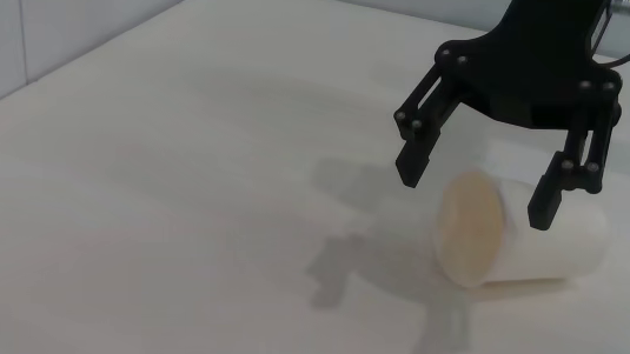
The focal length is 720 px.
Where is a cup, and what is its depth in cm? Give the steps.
Pixel: (538, 245)
Endpoints: (435, 218), (597, 265)
Apparent span = √((597 − 435)² + (265 − 218)²) = 169 px
Real span ≈ 10.4 cm
Depth = focal length × real span / apparent span = 720 × 10.4 / 169 = 44.3 cm
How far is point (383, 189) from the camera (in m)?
0.533
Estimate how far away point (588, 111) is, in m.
0.345
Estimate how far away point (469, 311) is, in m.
0.427
